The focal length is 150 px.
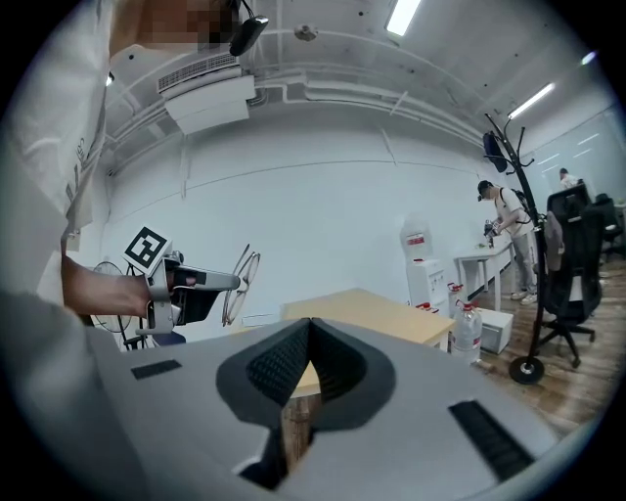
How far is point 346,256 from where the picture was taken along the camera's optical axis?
4.635 feet

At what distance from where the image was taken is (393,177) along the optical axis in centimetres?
161.8

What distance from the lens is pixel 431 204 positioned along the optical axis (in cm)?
164.2

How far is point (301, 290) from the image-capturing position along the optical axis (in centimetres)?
132.1

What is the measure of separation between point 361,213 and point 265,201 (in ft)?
3.247

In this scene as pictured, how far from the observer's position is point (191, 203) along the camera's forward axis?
1.300 m

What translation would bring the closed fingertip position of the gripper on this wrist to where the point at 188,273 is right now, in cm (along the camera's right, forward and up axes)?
(-18.8, 7.7, 1.1)

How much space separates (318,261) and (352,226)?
1.635 feet

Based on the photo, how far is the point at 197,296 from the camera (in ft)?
0.682

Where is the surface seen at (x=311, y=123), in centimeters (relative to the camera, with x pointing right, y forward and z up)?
(-4.9, 161.7, 161.5)

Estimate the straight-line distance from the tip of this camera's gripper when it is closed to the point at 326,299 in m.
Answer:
1.141

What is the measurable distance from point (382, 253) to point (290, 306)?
1.043m

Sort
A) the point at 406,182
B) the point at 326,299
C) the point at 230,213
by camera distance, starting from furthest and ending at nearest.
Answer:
1. the point at 406,182
2. the point at 230,213
3. the point at 326,299

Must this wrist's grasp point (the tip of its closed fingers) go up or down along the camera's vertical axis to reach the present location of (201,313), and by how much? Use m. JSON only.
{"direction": "down", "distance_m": 0.072}

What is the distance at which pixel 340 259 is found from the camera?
1.402 meters

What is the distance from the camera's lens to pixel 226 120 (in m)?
1.245

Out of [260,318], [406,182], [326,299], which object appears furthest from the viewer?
[406,182]

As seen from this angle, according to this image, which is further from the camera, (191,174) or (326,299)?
(191,174)

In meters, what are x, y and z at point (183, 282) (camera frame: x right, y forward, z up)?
(-0.200, 0.177, -0.055)

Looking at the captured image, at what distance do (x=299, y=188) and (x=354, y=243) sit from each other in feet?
2.586

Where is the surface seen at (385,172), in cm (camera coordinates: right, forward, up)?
(87.1, 161.4, 91.1)

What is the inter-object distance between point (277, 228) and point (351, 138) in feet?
4.957

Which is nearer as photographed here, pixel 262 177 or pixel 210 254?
pixel 210 254

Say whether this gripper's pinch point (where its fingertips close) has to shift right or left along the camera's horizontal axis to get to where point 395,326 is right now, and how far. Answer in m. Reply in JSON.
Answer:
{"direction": "right", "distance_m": 0.334}

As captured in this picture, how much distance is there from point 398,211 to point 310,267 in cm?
118.6

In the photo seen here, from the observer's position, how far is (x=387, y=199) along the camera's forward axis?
61.44 inches

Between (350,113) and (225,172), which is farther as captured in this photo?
(350,113)
